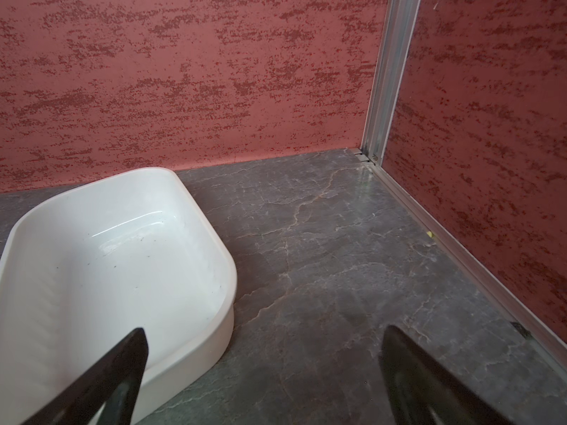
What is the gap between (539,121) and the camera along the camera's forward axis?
0.822 feet

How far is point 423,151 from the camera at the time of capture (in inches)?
15.48

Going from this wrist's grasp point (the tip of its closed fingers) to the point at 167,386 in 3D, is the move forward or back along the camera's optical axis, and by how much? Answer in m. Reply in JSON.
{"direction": "forward", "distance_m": 0.046}

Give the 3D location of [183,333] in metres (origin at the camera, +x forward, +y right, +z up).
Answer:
(0.201, -0.087, -0.098)

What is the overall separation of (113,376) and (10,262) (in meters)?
0.206

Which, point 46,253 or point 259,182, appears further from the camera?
point 259,182

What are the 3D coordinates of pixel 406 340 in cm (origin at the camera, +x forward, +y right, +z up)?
(8.7, 4.1, -4.0)

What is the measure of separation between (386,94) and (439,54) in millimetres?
98

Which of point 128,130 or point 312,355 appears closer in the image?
point 312,355

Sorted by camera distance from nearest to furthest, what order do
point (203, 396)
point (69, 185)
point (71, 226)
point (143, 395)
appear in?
1. point (143, 395)
2. point (203, 396)
3. point (71, 226)
4. point (69, 185)

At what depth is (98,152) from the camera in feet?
1.313

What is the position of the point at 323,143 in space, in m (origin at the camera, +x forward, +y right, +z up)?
(0.493, 0.079, 0.132)

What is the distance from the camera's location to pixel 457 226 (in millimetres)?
355

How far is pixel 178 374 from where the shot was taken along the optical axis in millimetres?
140

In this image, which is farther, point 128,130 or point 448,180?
point 128,130

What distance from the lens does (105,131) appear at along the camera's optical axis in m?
0.382

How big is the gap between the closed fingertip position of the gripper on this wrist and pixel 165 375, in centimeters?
7.6

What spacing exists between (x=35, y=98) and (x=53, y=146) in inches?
2.99

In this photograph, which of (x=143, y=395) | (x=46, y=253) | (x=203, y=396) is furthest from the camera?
(x=46, y=253)

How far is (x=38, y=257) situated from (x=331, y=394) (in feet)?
0.935

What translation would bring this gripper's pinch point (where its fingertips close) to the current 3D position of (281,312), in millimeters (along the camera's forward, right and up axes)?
(125, 7, -37)

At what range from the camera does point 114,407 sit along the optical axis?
0.076 m

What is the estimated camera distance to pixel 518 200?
0.909 feet

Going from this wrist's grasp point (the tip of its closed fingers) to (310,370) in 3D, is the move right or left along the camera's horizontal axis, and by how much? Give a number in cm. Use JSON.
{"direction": "right", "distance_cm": 3.0}

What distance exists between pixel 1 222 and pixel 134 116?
245 millimetres

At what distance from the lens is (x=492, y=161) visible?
298mm

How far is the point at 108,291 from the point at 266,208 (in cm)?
20.1
